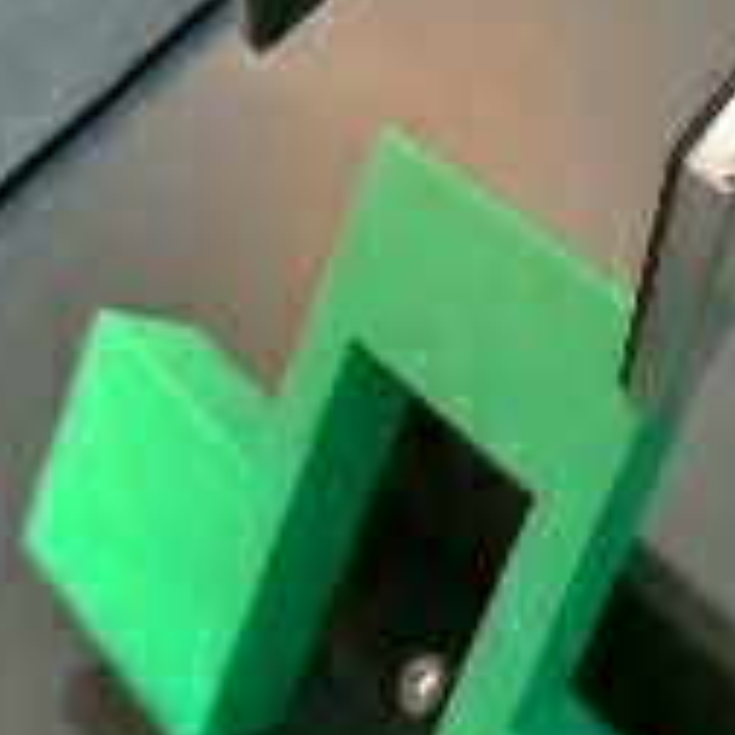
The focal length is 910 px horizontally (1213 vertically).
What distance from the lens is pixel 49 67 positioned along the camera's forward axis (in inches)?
12.21

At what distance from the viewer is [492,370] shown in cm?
15.1

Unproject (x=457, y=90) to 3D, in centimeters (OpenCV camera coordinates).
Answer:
(3.1, -7.1, 30.9)

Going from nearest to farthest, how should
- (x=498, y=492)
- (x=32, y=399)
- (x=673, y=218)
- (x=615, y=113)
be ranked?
(x=673, y=218)
(x=498, y=492)
(x=32, y=399)
(x=615, y=113)

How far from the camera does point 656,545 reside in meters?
0.223

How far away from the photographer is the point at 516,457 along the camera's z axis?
0.485 ft

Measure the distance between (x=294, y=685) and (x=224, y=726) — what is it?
0.022 meters

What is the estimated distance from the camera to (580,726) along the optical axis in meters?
0.161

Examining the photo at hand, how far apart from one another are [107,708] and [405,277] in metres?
0.087

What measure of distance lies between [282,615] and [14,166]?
0.177 metres

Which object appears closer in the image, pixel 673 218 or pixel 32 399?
pixel 673 218

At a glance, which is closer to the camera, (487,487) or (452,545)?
(487,487)

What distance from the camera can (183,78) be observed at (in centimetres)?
32.8

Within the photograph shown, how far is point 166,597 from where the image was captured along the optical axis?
0.606 feet

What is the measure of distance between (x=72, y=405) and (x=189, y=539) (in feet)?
0.129

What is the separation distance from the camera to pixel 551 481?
0.474ft

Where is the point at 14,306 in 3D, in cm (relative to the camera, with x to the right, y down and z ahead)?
(-10.9, -1.4, 28.6)

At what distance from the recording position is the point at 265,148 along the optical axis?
0.306 meters

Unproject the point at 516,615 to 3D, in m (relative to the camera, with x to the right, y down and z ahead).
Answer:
(0.024, 0.030, 0.146)

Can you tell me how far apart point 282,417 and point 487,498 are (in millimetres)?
47

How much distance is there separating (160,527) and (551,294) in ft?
0.290

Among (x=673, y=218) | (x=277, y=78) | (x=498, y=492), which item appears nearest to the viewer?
(x=673, y=218)

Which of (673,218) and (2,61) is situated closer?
(673,218)
